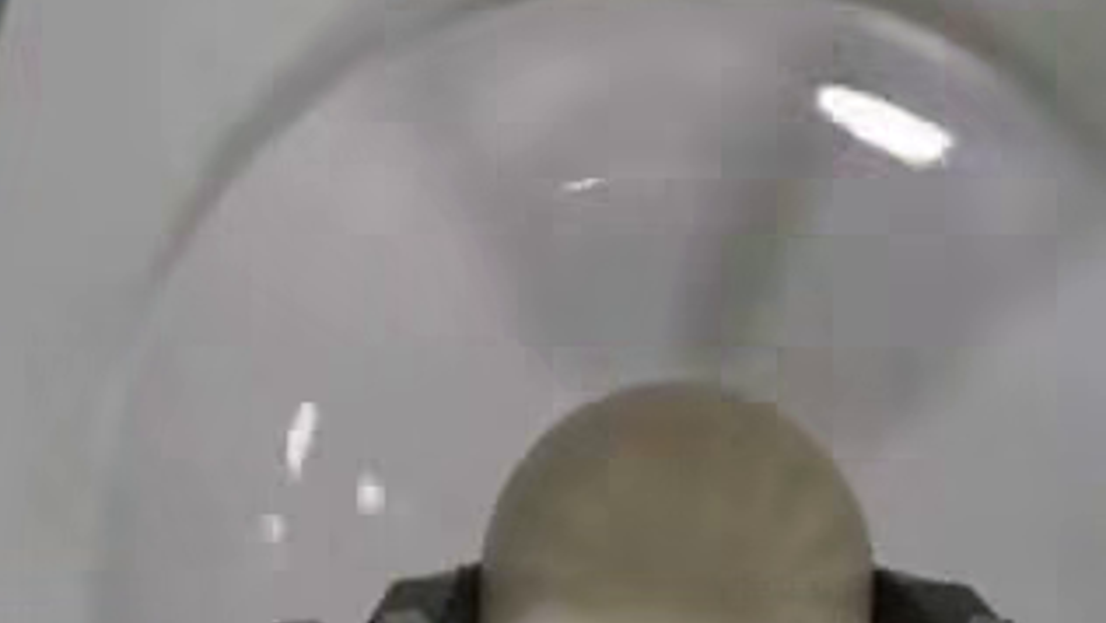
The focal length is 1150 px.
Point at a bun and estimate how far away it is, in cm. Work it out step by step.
Location: (677, 547)
Edge pixels: (484, 542), (869, 542)
Span in the image = 869 − 484 = 385 px
Actual span ≈ 7.6 cm
Depth = focal length × actual span ÷ span in the image = 1150 × 7.6 ÷ 385 = 22.7 cm
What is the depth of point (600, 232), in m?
0.32
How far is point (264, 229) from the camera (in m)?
0.30
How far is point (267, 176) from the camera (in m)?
0.29
